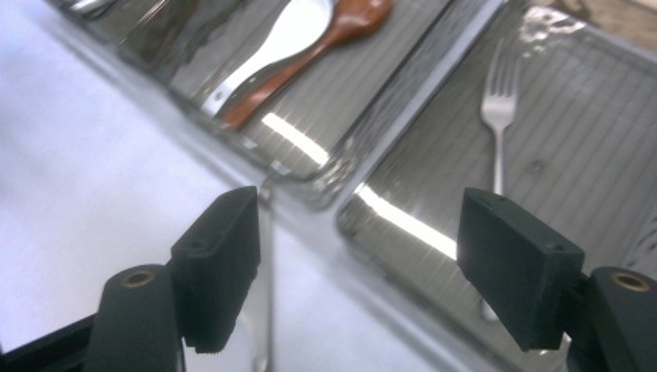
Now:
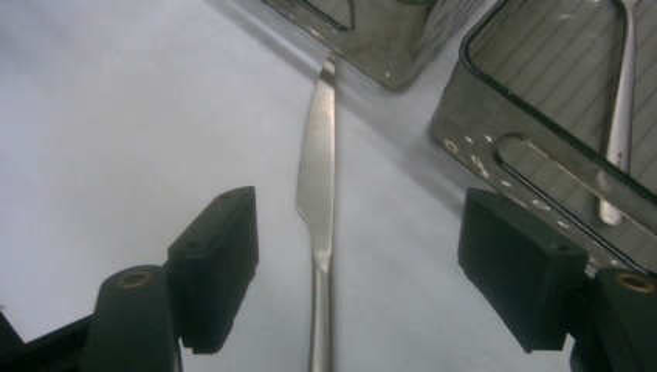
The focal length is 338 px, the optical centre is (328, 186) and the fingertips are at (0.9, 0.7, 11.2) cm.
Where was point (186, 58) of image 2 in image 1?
[147, 185]
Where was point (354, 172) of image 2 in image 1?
[287, 283]
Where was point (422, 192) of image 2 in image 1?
[342, 297]
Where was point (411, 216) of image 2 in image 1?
[334, 319]
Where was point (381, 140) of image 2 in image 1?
[309, 253]
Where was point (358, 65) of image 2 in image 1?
[288, 189]
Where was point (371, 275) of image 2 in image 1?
out of view
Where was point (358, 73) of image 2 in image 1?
[288, 195]
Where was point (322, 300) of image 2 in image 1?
out of view
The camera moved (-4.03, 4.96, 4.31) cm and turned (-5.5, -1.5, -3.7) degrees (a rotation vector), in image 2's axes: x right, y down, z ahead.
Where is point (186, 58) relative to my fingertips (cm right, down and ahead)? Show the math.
In image 1: (147, 185)
Lens distortion: small
Without the rotation = (147, 185) rotated by (5.5, 1.5, 3.7) degrees = (159, 141)
Shift in y = 141 - 58 = 83 px
Pixels from centre = 141 - 186 = -45 px
Depth = (focal length * move down - pixels from centre * move ahead) / shift = (338 * 4.96 - (-45) * 4.31) / 83 = (1676.48 - (-193.95)) / 83 = 1870.43 / 83 = 22.5 cm
Right of the camera = (x - centre x) * depth / focal length = (186 - 328) * 22.5 / 338 = -9.5 cm
Down from the camera = (y - centre y) * depth / focal length = (58 - 186) * 22.5 / 338 = -8.5 cm
Offset = (right, down, depth) - fingertips = (-9.5, -8.5, 22.5) - (0.9, 0.7, 11.2) = (-10.4, -9.2, 11.3) cm
Between the fingers? no
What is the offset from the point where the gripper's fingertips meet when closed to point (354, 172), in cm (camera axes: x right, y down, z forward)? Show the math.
In image 1: (287, 283)
Lens distortion: small
Without the rotation = (287, 283) rotated by (5.5, 1.5, 3.7) degrees = (292, 246)
Shift in y = 246 - 172 = 74 px
Pixels from centre = 246 - 186 = 60 px
Depth = (focal length * move down - pixels from centre * move ahead) / shift = (338 * 4.96 - 60 * 4.31) / 74 = (1676.48 - 258.6) / 74 = 1417.88 / 74 = 19.2 cm
Right of the camera = (x - centre x) * depth / focal length = (354 - 328) * 19.2 / 338 = 1.5 cm
Down from the camera = (y - centre y) * depth / focal length = (172 - 186) * 19.2 / 338 = -0.8 cm
Offset = (right, down, depth) - fingertips = (1.5, -0.8, 19.2) - (0.9, 0.7, 11.2) = (0.6, -1.5, 8.0) cm
Between the fingers? no
